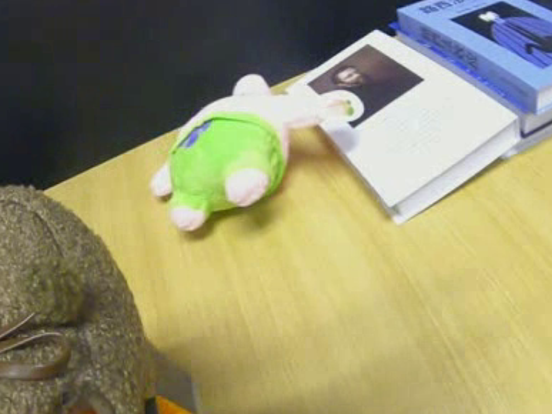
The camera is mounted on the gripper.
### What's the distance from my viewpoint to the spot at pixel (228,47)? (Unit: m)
Looks like 0.705 metres.

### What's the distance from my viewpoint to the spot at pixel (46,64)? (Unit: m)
Looks like 0.615 metres.

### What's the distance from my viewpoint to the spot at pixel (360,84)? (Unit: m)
Looks like 0.560 metres.

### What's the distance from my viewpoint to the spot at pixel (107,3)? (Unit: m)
Looks like 0.588 metres.

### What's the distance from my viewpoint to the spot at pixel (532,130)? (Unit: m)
Looks like 0.449 metres.

